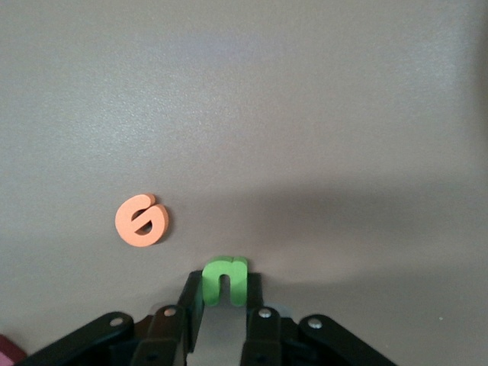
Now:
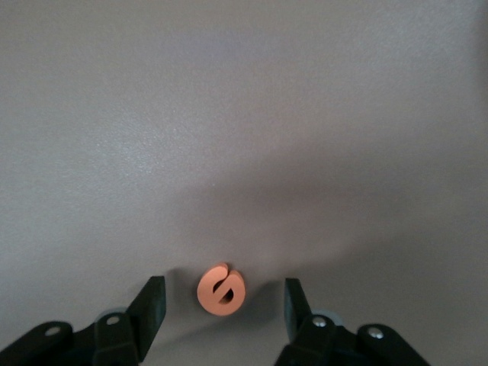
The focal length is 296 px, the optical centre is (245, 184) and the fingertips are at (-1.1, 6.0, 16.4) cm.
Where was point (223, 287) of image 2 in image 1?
[142, 217]
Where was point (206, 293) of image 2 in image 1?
[124, 219]
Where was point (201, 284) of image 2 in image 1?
[121, 209]
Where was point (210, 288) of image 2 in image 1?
[129, 215]
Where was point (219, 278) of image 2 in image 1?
[140, 207]
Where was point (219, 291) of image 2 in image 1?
[138, 221]
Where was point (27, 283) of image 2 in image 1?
out of view
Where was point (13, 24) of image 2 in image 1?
out of view
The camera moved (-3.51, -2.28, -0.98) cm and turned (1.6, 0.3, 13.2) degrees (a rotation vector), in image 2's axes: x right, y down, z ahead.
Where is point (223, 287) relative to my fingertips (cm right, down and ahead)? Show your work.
Match in image 1: (142, 217)
Lens distortion: small
Corrected for the turn = (142, 217) rotated by (-1.6, -0.3, -13.2) degrees = (151, 248)
Disparity in x = 151 - 223 = -72 px
Pixels from centre = 151 - 245 = -94 px
Depth = (focal length * move right - pixels from centre * move ahead) / disparity = (296 * (-3.51) - (-94) * (-0.98)) / (-72) = (-1038.96 - 92.12) / (-72) = -1131.08 / (-72) = 15.7 cm
Right of the camera = (x - centre x) * depth / focal length = (223 - 245) * 15.7 / 296 = -1.2 cm
Down from the camera = (y - centre y) * depth / focal length = (287 - 184) * 15.7 / 296 = 5.5 cm
Offset = (right, down, depth) - fingertips = (-1.2, 5.5, 15.7) - (-1.1, 6.0, 16.4) = (-0.1, -0.5, -0.7) cm
Is that point where the fingertips would close? yes
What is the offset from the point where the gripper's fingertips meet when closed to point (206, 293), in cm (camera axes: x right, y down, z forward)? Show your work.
Match in image 1: (124, 219)
Lens distortion: small
Corrected for the turn = (124, 219) rotated by (-1.6, -0.3, -13.2) degrees = (134, 255)
Disparity in x = 134 - 206 = -72 px
Pixels from centre = 134 - 245 = -111 px
Depth = (focal length * move right - pixels from centre * move ahead) / disparity = (296 * (-3.51) - (-111) * (-0.98)) / (-72) = (-1038.96 - 108.78) / (-72) = -1147.74 / (-72) = 15.9 cm
Right of the camera = (x - centre x) * depth / focal length = (206 - 245) * 15.9 / 296 = -2.1 cm
Down from the camera = (y - centre y) * depth / focal length = (293 - 184) * 15.9 / 296 = 5.9 cm
Offset = (right, down, depth) - fingertips = (-2.1, 5.9, 15.9) - (-1.1, 6.0, 16.4) = (-1.0, -0.1, -0.5) cm
Is that point where the fingertips would close? yes
